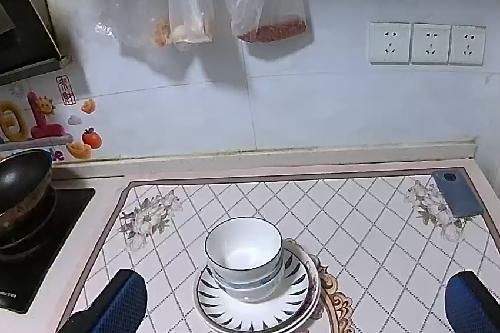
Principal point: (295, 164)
Write the position of the wall socket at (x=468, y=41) relative to the camera as x, y, z, in mm, using the axes x right, y up, z backward.
Answer:
(386, 287, -717)
